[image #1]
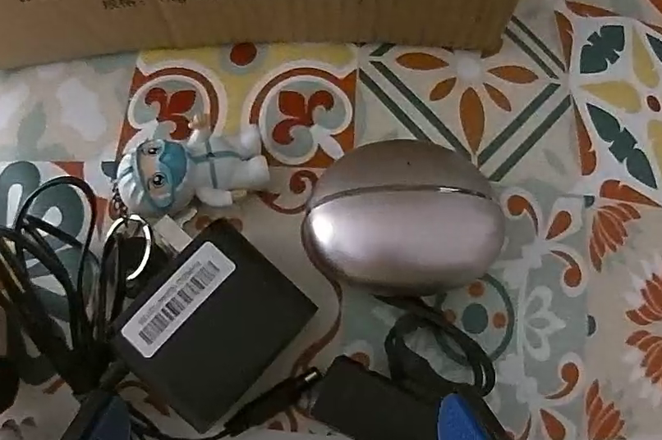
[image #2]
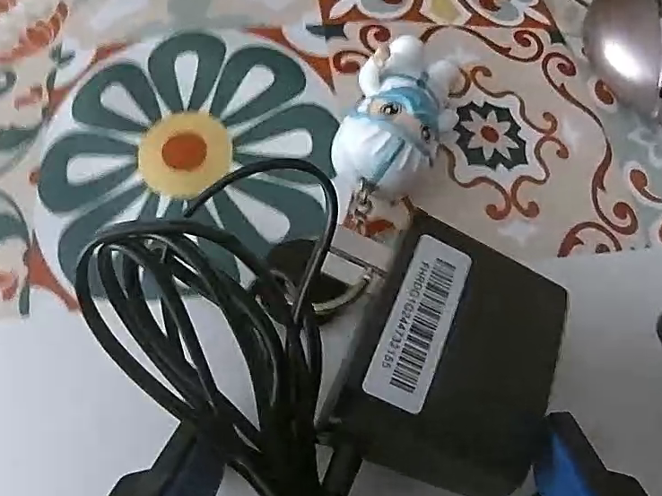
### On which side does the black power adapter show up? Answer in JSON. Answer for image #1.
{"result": "left"}

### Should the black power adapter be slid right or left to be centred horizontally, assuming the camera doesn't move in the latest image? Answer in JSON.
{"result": "left"}

